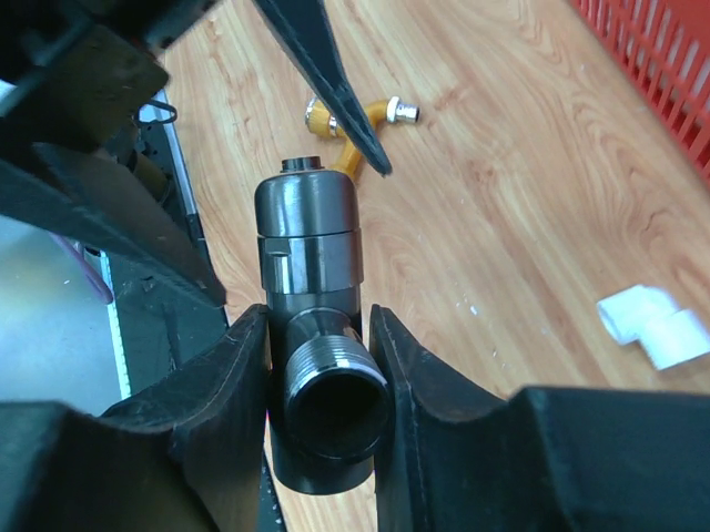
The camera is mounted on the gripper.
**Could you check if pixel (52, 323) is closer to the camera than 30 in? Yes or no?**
yes

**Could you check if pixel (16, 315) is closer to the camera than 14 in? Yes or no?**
no

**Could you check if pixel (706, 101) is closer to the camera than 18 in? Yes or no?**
yes

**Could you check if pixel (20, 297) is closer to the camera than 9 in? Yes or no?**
no

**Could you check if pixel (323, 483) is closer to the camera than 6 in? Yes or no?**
yes

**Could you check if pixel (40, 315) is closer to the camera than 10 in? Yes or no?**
no

